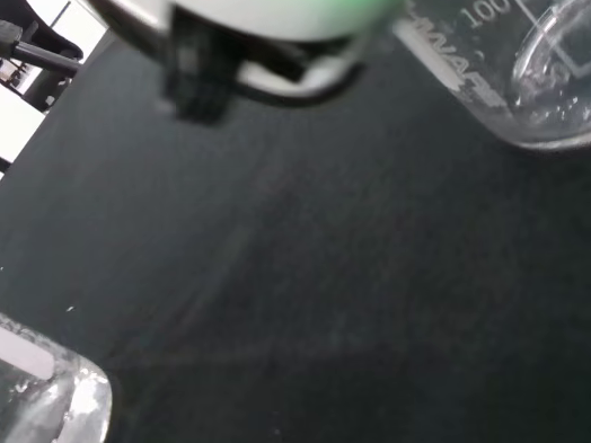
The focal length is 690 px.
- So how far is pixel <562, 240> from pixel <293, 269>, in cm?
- 7.9 centimeters
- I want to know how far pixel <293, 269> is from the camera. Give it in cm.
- 18.4 centimeters
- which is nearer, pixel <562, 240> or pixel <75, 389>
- Pixel <562, 240>
